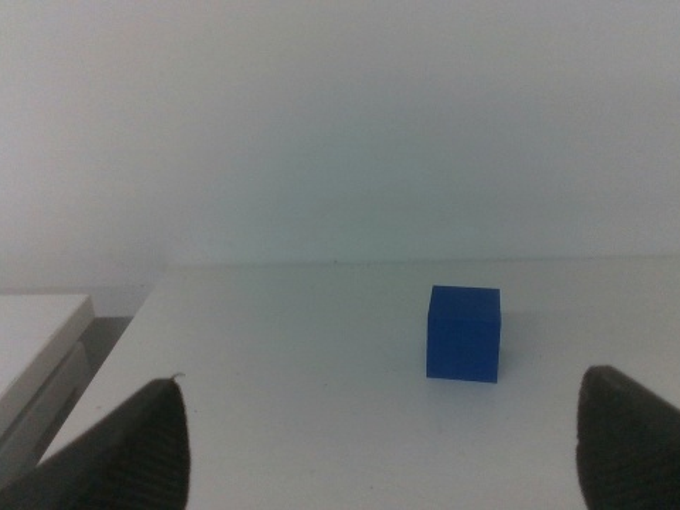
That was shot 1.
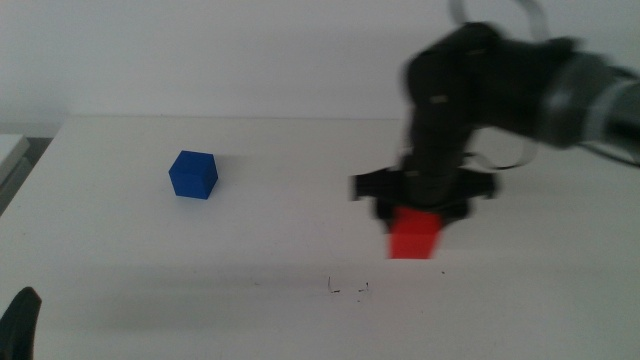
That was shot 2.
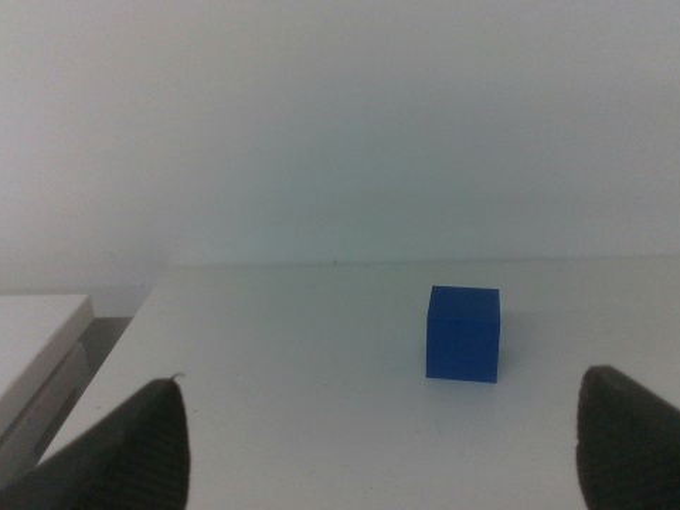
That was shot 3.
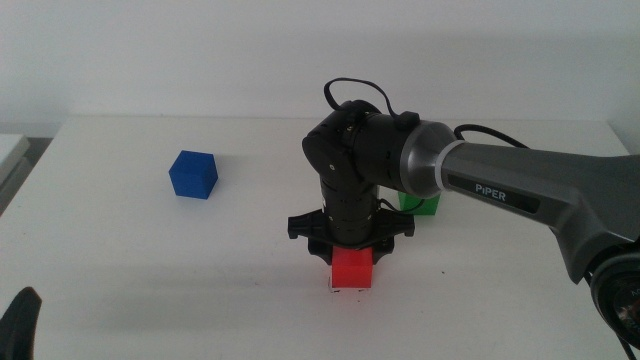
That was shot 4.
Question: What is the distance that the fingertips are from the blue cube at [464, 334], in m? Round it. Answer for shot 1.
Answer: 0.34

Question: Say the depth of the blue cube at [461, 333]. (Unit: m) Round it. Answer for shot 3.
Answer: 0.45

